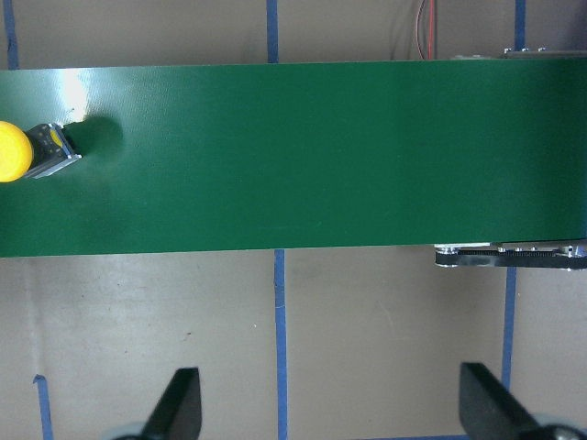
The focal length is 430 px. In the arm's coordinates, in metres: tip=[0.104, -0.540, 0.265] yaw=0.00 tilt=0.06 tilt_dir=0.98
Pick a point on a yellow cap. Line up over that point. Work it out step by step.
Yellow cap: at (15, 144)
Where the gripper would land: (299, 260)
Offset right in the image ≈ -0.193 m
Offset up in the image ≈ 0.106 m
Image right, in the arm's axes = (cos(yaw), sin(yaw)) = (cos(0.00), sin(0.00)) = (1.000, 0.000)
Image up, in the arm's axes = (-sin(yaw), cos(yaw)) = (0.000, 1.000)
Move = offset right · image right + offset up · image up = -0.193 · (1.000, 0.000) + 0.106 · (0.000, 1.000) = (-0.193, 0.106) m
Goal = tip + move = (0.104, -0.540) + (-0.193, 0.106) = (-0.089, -0.434) m
Distance to move = √((-0.193)² + 0.106²) = 0.220 m
Already lined up (within 0.02 m)? 0.220 ≥ 0.02, so no
